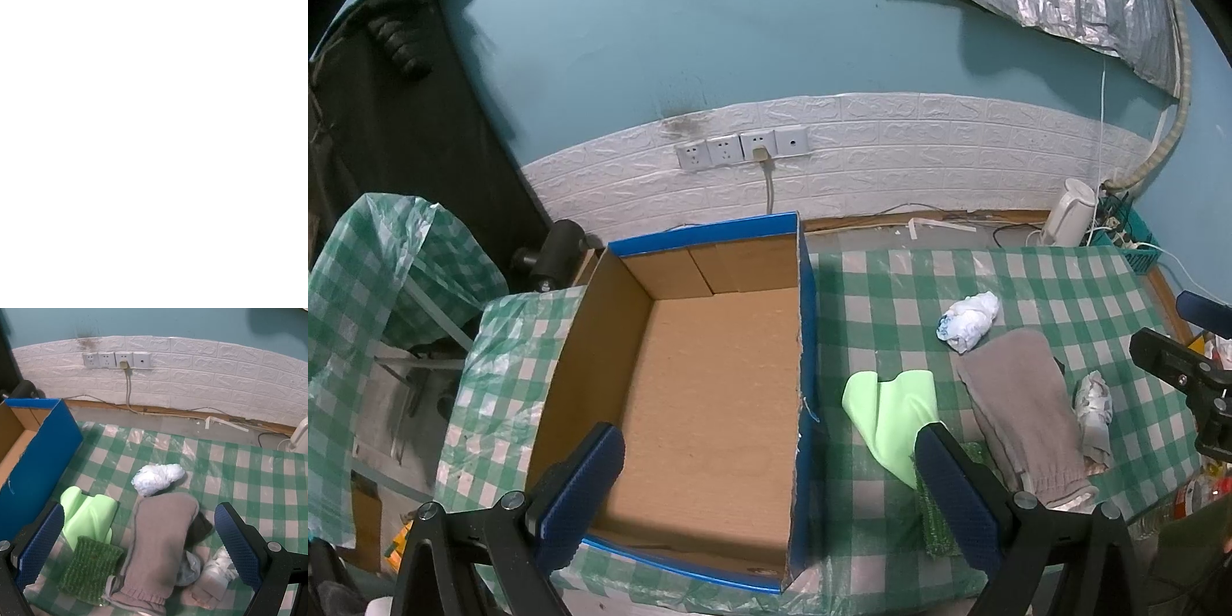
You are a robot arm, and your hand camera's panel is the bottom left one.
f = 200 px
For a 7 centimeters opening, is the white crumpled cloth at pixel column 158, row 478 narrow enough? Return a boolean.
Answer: True
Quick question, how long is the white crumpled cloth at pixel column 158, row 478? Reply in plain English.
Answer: Tip to tip, the white crumpled cloth at pixel column 158, row 478 measures about 9.1 centimeters.
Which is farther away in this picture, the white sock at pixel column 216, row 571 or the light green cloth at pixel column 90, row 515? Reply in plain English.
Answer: Depth comparison of the white sock at pixel column 216, row 571 and the light green cloth at pixel column 90, row 515: the farther is the light green cloth.
